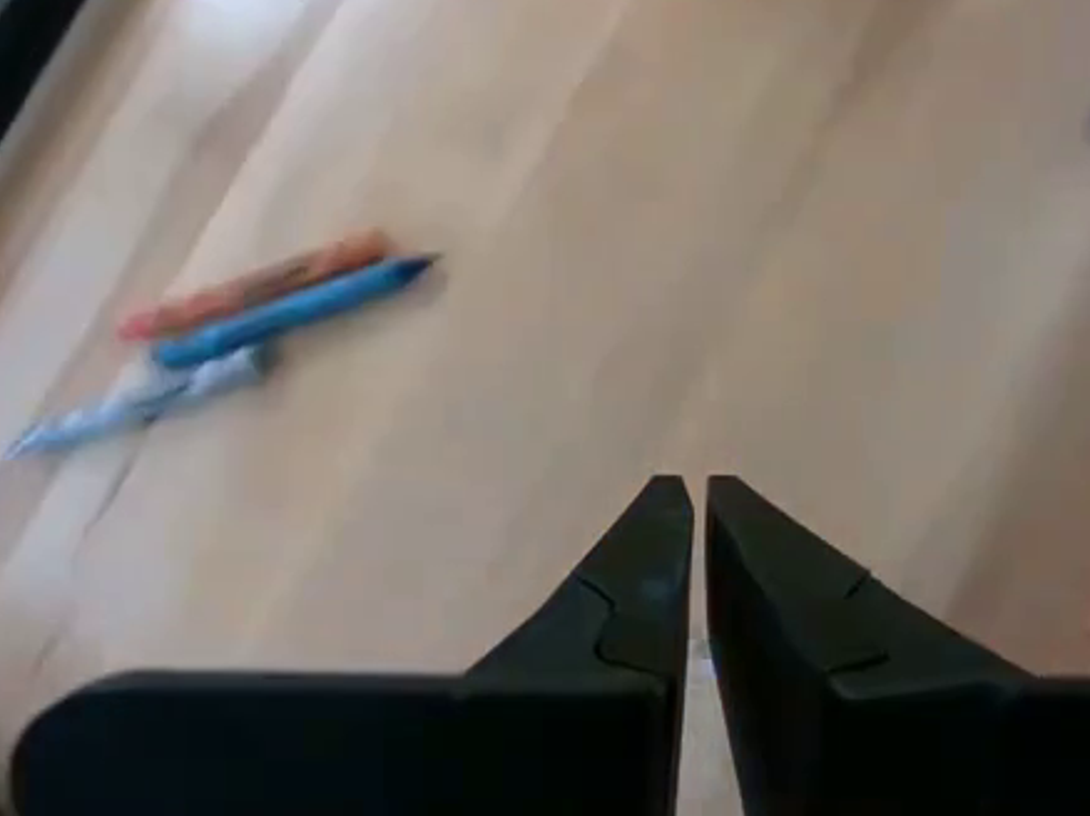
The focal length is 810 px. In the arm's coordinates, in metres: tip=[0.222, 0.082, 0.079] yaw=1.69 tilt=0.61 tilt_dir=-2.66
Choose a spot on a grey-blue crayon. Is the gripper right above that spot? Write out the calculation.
Grey-blue crayon: pixel (182, 386)
Where the gripper would land: (762, 535)
Gap right in the image ≈ -0.167 m
Gap up in the image ≈ 0.043 m
Image right, in the arm's axes = (cos(yaw), sin(yaw)) = (cos(1.69), sin(1.69)) = (-0.119, 0.993)
Image up, in the arm's axes = (-sin(yaw), cos(yaw)) = (-0.993, -0.119)
Move = gap right × image right + gap up × image up = -0.167 × (-0.119, 0.993) + 0.043 × (-0.993, -0.119) = (-0.023, -0.171) m
Goal = tip + move = (0.222, 0.082) + (-0.023, -0.171) = (0.199, -0.089) m
Distance to move = √((-0.023)² + (-0.171)²) = 0.173 m
Lined up (within 0.02 m)? 0.173 ≥ 0.02, so no
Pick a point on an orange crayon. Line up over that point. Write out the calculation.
Orange crayon: pixel (359, 250)
Where the gripper would land: (762, 535)
Gap right in the image ≈ -0.111 m
Gap up in the image ≈ 0.081 m
Image right, in the arm's axes = (cos(yaw), sin(yaw)) = (cos(1.69), sin(1.69)) = (-0.119, 0.993)
Image up, in the arm's axes = (-sin(yaw), cos(yaw)) = (-0.993, -0.119)
Move = gap right × image right + gap up × image up = -0.111 × (-0.119, 0.993) + 0.081 × (-0.993, -0.119) = (-0.067, -0.120) m
Goal = tip + move = (0.222, 0.082) + (-0.067, -0.120) = (0.155, -0.038) m
Distance to move = √((-0.067)² + (-0.120)²) = 0.137 m
Lined up already (within 0.02 m)? 0.137 ≥ 0.02, so no
